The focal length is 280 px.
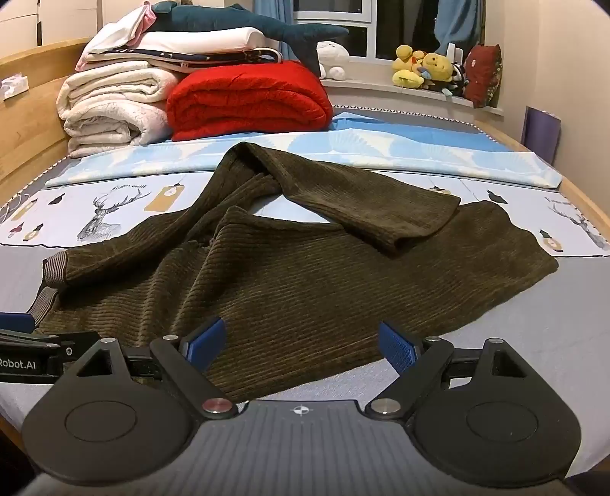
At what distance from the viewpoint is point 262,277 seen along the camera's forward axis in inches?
14.48

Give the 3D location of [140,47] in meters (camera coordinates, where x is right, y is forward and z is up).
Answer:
(-0.638, 0.749, 0.814)

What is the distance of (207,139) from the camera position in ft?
2.841

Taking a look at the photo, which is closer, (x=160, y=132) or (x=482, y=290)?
(x=482, y=290)

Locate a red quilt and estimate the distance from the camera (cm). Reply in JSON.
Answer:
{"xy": [248, 99], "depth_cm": 80.6}

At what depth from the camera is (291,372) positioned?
0.263 metres

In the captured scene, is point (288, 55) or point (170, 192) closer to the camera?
point (170, 192)

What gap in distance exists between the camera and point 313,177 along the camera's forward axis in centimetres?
56.3

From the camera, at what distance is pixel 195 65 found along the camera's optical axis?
0.813m

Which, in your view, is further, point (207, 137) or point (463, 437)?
point (207, 137)

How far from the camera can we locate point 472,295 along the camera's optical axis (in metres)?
0.331

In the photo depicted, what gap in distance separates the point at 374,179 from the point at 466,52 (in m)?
1.651

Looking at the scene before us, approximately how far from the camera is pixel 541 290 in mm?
339

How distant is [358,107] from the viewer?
1228 mm

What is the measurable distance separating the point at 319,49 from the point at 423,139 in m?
0.741

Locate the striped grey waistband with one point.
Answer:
(46,290)

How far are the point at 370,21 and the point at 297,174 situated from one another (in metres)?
1.918

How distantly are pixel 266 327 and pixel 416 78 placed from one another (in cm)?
141.2

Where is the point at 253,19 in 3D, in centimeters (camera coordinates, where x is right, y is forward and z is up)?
(-19.0, 79.7, 90.3)
